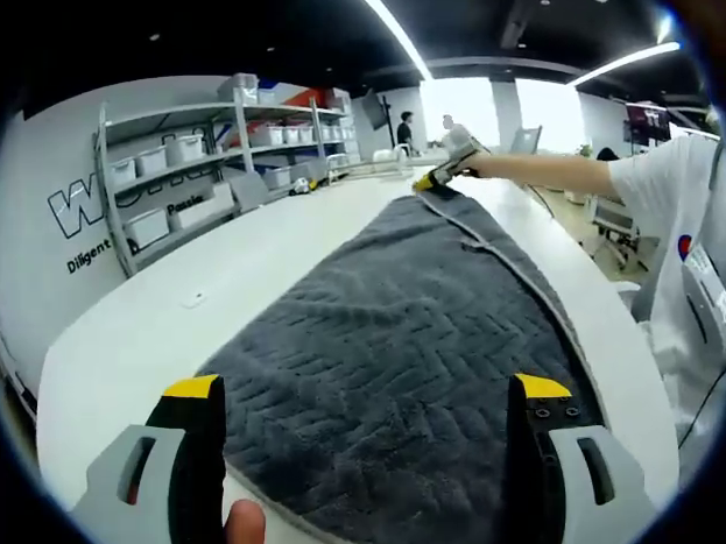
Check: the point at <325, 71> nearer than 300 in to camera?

yes

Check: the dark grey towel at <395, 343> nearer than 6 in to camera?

no

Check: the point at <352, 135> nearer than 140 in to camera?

no

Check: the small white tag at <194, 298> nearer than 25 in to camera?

yes

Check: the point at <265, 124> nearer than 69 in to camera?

no

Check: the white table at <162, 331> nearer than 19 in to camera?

yes

